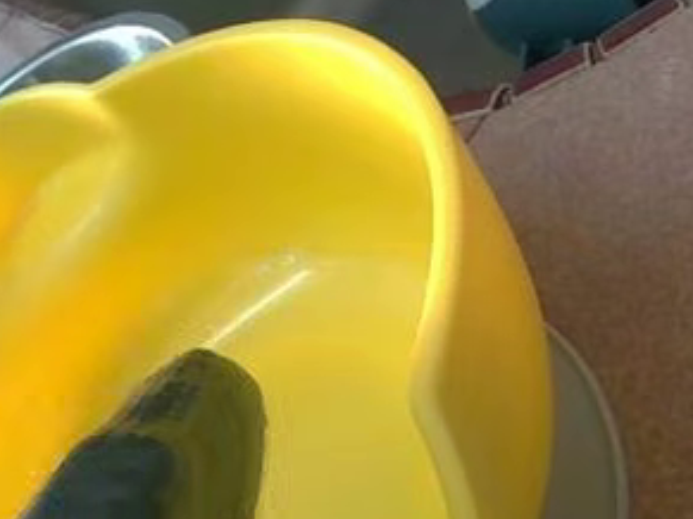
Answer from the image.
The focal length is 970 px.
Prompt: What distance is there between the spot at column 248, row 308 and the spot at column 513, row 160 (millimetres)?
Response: Estimated: 60 millimetres.

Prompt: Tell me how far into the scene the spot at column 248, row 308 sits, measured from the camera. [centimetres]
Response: Maybe 18.8 centimetres.

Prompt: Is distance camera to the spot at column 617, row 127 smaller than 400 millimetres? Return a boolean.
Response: True

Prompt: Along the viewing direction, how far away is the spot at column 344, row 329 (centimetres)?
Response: I'd estimate 17.2 centimetres.

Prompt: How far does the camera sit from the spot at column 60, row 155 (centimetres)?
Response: 17.7 centimetres from the camera.

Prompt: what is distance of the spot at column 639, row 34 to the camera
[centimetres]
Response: That's 18.9 centimetres.

